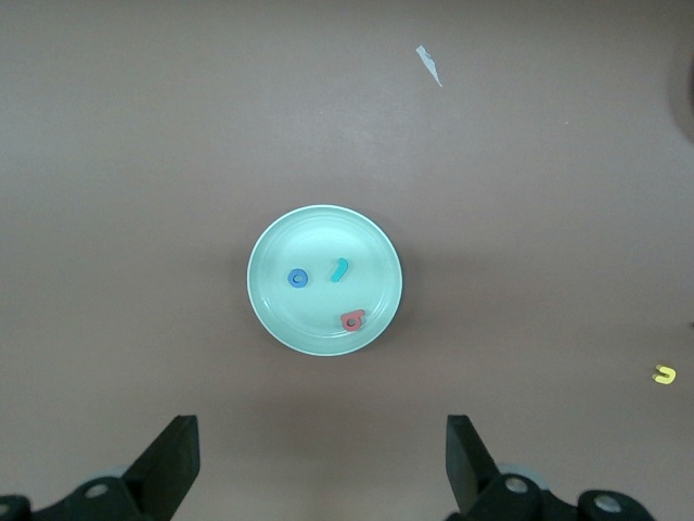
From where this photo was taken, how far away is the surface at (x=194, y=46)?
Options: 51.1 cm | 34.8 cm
51.1 cm

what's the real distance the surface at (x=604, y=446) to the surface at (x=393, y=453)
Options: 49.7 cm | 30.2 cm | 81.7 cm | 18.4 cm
30.2 cm

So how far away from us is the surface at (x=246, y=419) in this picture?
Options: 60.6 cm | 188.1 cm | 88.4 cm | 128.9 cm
60.6 cm

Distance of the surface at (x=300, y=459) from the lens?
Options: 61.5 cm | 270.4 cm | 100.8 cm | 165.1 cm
61.5 cm

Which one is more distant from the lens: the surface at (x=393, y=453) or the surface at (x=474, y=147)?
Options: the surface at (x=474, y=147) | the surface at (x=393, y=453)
the surface at (x=393, y=453)

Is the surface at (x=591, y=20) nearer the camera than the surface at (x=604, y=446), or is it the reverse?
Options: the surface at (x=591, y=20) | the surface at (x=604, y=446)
the surface at (x=591, y=20)

